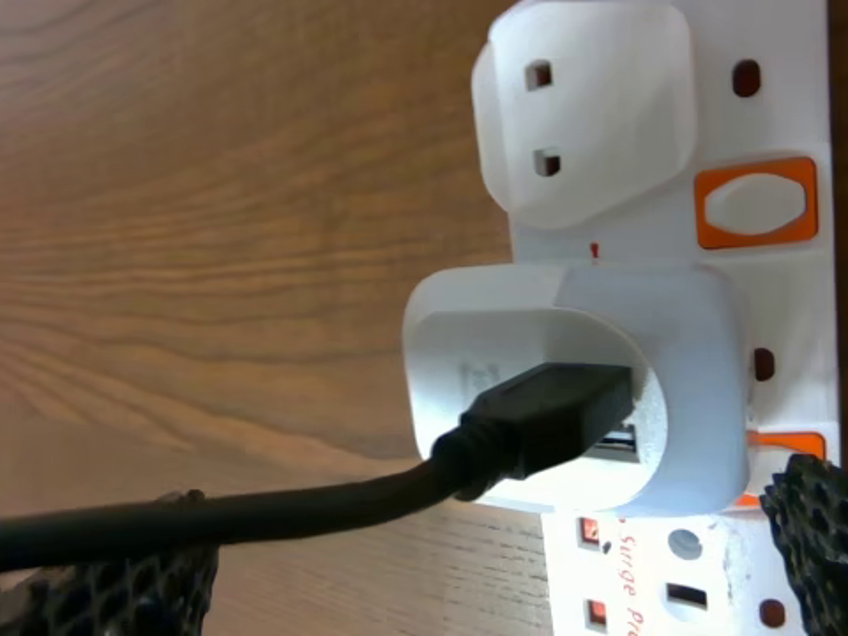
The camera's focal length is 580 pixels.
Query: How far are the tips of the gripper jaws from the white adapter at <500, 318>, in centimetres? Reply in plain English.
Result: The white adapter at <500, 318> sits 3.6 cm from the gripper's fingertips.
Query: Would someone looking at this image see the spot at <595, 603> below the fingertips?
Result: Yes.
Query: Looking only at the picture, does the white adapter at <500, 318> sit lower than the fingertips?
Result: No.
